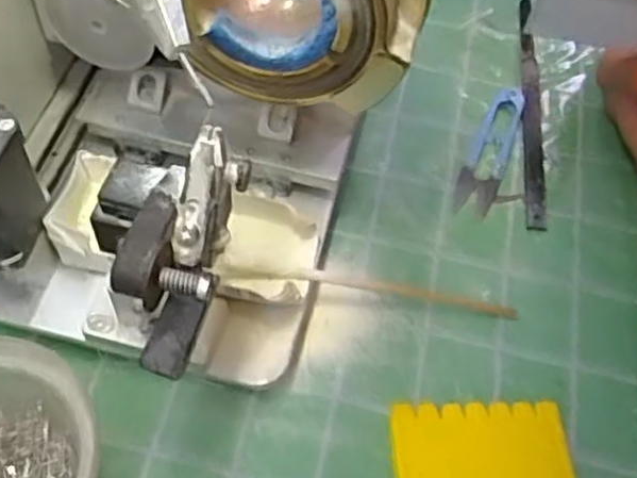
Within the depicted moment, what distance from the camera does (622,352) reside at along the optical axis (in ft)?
1.23

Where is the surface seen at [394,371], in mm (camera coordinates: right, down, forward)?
(38, 66, 356)

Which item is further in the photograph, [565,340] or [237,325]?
[565,340]

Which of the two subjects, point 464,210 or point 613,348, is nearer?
point 613,348

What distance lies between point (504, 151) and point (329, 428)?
0.21 metres

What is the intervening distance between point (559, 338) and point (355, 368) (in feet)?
0.36

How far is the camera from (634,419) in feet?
1.16

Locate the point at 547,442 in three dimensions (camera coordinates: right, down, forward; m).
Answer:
(0.106, 0.094, 0.333)

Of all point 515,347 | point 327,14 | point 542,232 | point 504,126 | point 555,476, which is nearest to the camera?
point 327,14

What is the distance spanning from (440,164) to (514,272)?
8.1cm

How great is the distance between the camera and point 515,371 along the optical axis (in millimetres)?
367

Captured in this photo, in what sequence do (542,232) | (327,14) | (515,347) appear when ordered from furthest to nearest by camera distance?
(542,232), (515,347), (327,14)

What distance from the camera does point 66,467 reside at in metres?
0.31

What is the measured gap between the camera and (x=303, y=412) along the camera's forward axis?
1.115 ft

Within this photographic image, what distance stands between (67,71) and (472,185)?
0.818 feet

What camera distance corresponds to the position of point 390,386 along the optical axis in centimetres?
35.0

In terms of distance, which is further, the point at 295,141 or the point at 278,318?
the point at 295,141

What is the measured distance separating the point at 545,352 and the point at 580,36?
188 millimetres

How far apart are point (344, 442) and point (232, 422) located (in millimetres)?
54

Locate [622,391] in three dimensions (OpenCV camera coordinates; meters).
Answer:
(0.153, 0.076, 0.361)

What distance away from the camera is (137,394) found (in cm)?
33.8

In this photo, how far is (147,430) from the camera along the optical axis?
1.079 feet

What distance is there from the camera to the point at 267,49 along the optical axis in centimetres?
29.9
